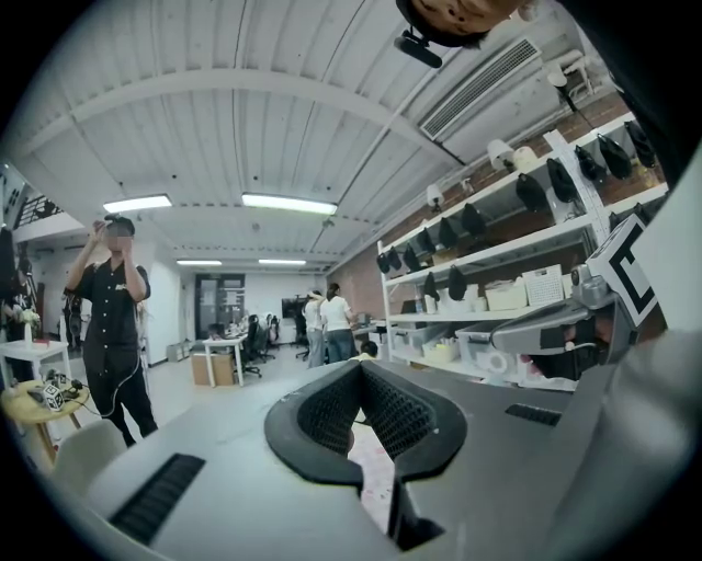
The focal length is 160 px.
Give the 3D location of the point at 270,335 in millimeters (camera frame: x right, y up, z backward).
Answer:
(-2084, -1369, -3736)

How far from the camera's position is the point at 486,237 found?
4.647 ft

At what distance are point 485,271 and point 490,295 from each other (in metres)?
0.77

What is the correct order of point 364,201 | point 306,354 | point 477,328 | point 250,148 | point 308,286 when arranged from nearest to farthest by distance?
point 477,328 → point 250,148 → point 364,201 → point 306,354 → point 308,286

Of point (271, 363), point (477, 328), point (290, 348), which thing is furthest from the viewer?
point (290, 348)

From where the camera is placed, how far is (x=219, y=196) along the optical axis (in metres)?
1.92

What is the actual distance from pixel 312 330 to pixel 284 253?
105.33 inches

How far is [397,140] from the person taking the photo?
1490 mm

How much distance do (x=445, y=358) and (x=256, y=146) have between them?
9.163 feet

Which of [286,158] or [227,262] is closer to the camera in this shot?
[286,158]

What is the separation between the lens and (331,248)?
4464 millimetres

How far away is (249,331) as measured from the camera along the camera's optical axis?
2.52 metres

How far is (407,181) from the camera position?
7.038 feet

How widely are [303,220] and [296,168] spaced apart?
1272mm

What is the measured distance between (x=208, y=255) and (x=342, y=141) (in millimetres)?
4299

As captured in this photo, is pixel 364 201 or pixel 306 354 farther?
pixel 306 354

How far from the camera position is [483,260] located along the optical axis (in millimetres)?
1102

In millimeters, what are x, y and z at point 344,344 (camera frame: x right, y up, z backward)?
(-136, -888, -2208)

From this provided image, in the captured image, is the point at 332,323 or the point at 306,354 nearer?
the point at 332,323

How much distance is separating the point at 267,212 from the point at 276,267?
2494mm

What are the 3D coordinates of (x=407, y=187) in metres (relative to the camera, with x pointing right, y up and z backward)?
(0.803, 1.419, -2.283)

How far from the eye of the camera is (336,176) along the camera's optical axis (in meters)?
2.00

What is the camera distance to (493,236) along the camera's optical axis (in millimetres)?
1355
